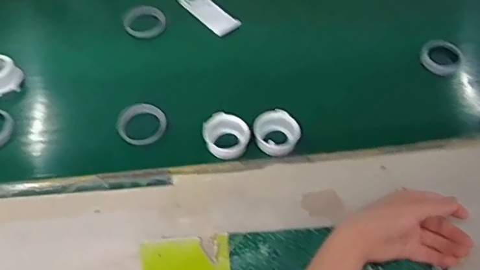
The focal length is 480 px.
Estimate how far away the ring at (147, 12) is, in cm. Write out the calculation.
Edges: (123, 22), (166, 22)
True size ≈ 6.7 cm
Size in pixels = 166 - 123 = 43 px
Distance = focal length · true size / size in pixels = 480 · 6.7 / 43 = 74.8 cm
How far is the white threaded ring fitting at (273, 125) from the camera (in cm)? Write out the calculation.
Edges: (253, 132), (301, 132)
True size ≈ 6.2 cm
Size in pixels = 301 - 253 = 48 px
Distance = focal length · true size / size in pixels = 480 · 6.2 / 48 = 62.0 cm
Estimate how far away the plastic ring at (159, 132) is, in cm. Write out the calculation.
Edges: (116, 124), (167, 124)
True size ≈ 6.6 cm
Size in pixels = 167 - 116 = 51 px
Distance = focal length · true size / size in pixels = 480 · 6.6 / 51 = 62.1 cm
